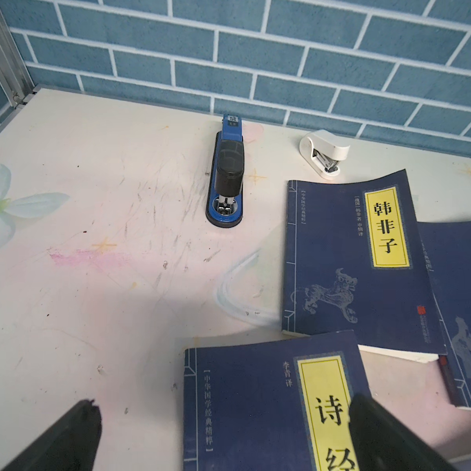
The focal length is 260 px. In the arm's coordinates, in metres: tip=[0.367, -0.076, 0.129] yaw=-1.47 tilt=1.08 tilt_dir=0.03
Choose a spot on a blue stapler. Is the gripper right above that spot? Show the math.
Blue stapler: at (227, 175)
Going straight down, the gripper lands at: (204, 423)
Offset right in the picture ≈ 0.011 m
Offset up in the picture ≈ 0.184 m
Picture right, in the arm's axes = (cos(yaw), sin(yaw)) = (cos(-1.47), sin(-1.47)) = (0.101, -0.995)
Picture up, in the arm's axes = (-sin(yaw), cos(yaw)) = (0.995, 0.101)
Move = offset right × picture right + offset up × picture up = 0.011 × (0.101, -0.995) + 0.184 × (0.995, 0.101) = (0.184, 0.008) m
Target = tip + move = (0.367, -0.076) + (0.184, 0.008) = (0.551, -0.068) m
Length of the move = √(0.184² + 0.008²) = 0.184 m
Lined up (within 0.02 m)? 0.184 ≥ 0.02, so no
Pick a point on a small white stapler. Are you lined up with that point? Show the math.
Small white stapler: at (325, 157)
Going straight down, the gripper lands at: (204, 423)
Offset right in the picture ≈ 0.142 m
Offset up in the picture ≈ 0.270 m
Picture right, in the arm's axes = (cos(yaw), sin(yaw)) = (cos(-1.47), sin(-1.47)) = (0.101, -0.995)
Picture up, in the arm's axes = (-sin(yaw), cos(yaw)) = (0.995, 0.101)
Move = offset right × picture right + offset up × picture up = 0.142 × (0.101, -0.995) + 0.270 × (0.995, 0.101) = (0.283, -0.114) m
Target = tip + move = (0.367, -0.076) + (0.283, -0.114) = (0.650, -0.190) m
Length of the move = √(0.283² + (-0.114)²) = 0.305 m
Lined up (within 0.02 m)? 0.305 ≥ 0.02, so no
